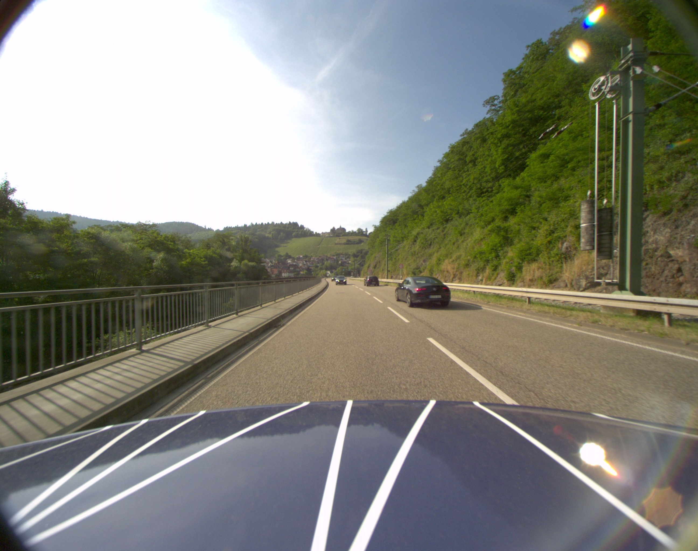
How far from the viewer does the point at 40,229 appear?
2505cm

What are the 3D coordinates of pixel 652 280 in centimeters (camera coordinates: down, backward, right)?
(11, -1200, 1477)

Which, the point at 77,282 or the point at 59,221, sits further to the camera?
the point at 59,221

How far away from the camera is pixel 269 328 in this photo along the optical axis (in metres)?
7.67

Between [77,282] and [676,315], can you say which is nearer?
[676,315]

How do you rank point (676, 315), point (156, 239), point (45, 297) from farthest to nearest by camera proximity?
point (156, 239) → point (45, 297) → point (676, 315)

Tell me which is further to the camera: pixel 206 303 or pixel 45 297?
pixel 45 297

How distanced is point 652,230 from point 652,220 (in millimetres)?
899

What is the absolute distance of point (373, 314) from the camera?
1015 centimetres

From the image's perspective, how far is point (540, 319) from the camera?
7.76m

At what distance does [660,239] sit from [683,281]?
2211 mm

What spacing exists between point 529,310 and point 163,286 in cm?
4228

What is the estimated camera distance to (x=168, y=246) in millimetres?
40225

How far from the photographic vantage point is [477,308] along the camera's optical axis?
11004mm

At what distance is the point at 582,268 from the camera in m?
15.4

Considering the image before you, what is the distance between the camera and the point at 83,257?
25879 mm

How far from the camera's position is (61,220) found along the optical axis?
24.0 m

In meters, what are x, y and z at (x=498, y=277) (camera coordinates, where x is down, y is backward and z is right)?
(-0.10, -25.16, 15.24)

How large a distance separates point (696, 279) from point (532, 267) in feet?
31.1

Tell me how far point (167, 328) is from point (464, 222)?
43.1 metres

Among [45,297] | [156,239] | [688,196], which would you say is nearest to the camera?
[688,196]

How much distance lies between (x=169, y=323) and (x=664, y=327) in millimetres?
11371

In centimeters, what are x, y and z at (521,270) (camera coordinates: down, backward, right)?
(-64, -2116, 1480)
